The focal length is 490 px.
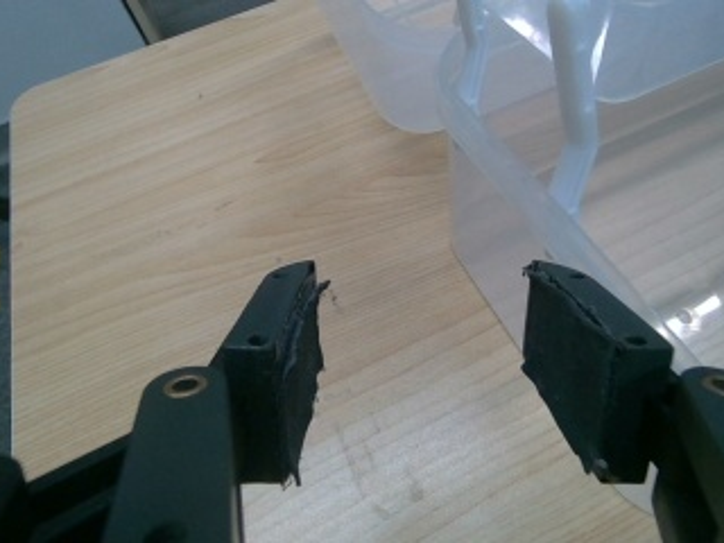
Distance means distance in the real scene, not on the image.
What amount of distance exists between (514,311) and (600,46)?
0.126 m

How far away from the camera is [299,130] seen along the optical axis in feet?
1.083

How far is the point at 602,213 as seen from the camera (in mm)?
261

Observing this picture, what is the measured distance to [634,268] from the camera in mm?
241

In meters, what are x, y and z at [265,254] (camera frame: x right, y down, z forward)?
(-0.054, -0.010, 0.279)

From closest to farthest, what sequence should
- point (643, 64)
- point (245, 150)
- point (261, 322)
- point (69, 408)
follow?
point (261, 322) < point (643, 64) < point (69, 408) < point (245, 150)

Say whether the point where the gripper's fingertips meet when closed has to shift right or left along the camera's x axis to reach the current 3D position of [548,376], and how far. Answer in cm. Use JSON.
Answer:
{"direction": "right", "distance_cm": 2.4}

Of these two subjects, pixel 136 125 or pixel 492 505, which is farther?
pixel 136 125

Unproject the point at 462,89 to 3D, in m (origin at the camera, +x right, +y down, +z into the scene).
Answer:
(0.037, -0.066, 0.178)

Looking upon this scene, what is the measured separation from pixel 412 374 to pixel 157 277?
0.156m

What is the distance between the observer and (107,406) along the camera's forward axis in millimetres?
242

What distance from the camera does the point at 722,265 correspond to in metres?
0.235

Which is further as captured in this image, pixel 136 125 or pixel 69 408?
pixel 136 125

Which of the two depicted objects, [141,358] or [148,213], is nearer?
[141,358]

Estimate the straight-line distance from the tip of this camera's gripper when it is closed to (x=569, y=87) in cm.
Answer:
7.6

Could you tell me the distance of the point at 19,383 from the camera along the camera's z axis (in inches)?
10.07

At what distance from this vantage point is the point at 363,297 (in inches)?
10.04

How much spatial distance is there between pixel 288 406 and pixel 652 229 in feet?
0.796

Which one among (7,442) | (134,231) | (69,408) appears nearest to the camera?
(69,408)

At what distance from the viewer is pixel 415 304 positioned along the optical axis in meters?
0.248

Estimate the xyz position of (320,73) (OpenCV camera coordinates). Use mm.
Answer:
(-30, -145, 360)

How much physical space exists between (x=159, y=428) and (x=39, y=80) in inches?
59.49

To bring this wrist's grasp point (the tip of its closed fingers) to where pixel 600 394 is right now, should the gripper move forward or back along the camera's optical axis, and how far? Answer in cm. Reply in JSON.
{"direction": "back", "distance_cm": 3.9}

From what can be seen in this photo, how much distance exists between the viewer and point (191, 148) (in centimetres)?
33.6

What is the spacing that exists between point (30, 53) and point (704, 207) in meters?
1.447

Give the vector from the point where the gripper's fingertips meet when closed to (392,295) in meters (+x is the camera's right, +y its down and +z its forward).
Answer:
(0.004, 0.005, 0.140)

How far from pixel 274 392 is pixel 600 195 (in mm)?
249
